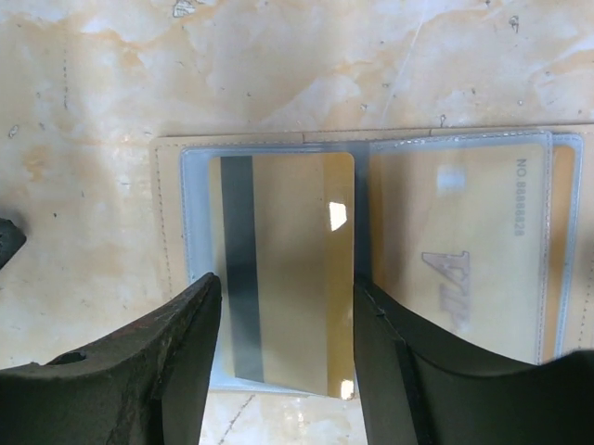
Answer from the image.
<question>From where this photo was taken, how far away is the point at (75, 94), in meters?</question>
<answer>0.153</answer>
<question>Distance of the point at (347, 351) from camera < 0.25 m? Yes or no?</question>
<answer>yes</answer>
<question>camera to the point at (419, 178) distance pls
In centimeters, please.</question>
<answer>13.4</answer>
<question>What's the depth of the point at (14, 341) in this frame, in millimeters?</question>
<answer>185</answer>
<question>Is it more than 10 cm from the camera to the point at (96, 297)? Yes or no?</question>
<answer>yes</answer>
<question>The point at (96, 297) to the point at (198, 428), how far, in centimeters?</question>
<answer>8.8</answer>
